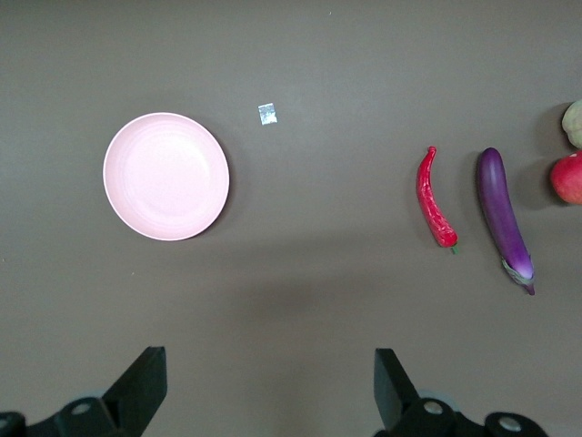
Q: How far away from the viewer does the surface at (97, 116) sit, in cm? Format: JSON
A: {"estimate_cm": 55.2}
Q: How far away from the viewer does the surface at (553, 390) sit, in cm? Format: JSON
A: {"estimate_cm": 61.8}
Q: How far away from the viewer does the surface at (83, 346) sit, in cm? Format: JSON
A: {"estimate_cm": 62.8}
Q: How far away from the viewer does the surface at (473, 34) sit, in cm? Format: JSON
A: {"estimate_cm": 51.7}
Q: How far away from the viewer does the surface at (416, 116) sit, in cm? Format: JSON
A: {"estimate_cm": 54.1}
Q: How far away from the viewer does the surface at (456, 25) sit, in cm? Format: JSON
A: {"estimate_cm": 51.5}
